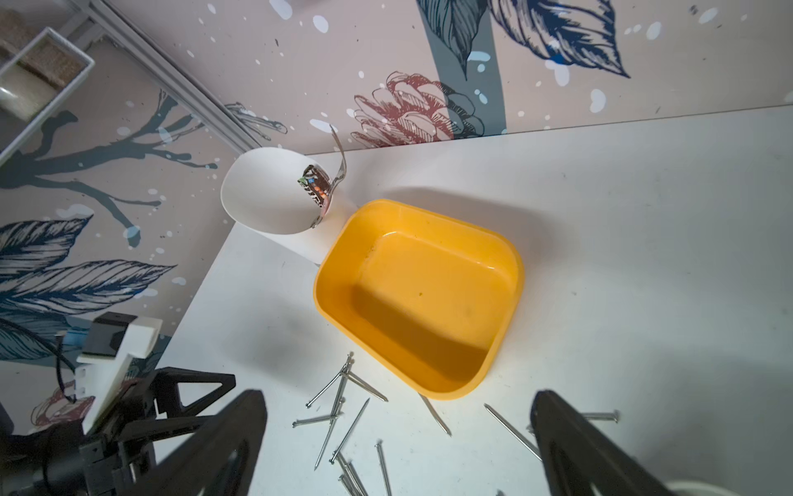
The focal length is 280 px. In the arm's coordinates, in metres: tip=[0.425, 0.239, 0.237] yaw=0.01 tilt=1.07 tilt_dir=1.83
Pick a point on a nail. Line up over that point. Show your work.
Nail: pixel (442, 422)
Going straight down, the gripper lands at: (493, 422)
Offset right in the image ≈ -0.052 m
Offset up in the image ≈ 0.000 m
Image right, in the arm's axes = (cos(yaw), sin(yaw)) = (cos(0.01), sin(0.01)) = (1.000, 0.010)
Image up, in the arm's axes = (-sin(yaw), cos(yaw)) = (-0.010, 1.000)
Move = offset right · image right + offset up · image up = -0.052 · (1.000, 0.010) + 0.000 · (-0.010, 1.000) = (-0.052, -0.001) m
Goal = tip + move = (0.425, 0.239) + (-0.052, -0.001) = (0.373, 0.238) m
Length of the move = √((-0.052)² + (-0.001)²) = 0.052 m
Already lined up (within 0.02 m)? 0.052 ≥ 0.02, so no
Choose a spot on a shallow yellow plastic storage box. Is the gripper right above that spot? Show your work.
Shallow yellow plastic storage box: pixel (419, 281)
Going straight down, the gripper lands at: (493, 422)
Offset right in the image ≈ -0.068 m
Offset up in the image ≈ 0.151 m
Image right, in the arm's axes = (cos(yaw), sin(yaw)) = (cos(0.01), sin(0.01)) = (1.000, 0.010)
Image up, in the arm's axes = (-sin(yaw), cos(yaw)) = (-0.010, 1.000)
Move = offset right · image right + offset up · image up = -0.068 · (1.000, 0.010) + 0.151 · (-0.010, 1.000) = (-0.070, 0.150) m
Goal = tip + move = (0.425, 0.239) + (-0.070, 0.150) = (0.355, 0.389) m
Length of the move = √((-0.070)² + 0.150²) = 0.166 m
Lined up (within 0.02 m)? 0.166 ≥ 0.02, so no
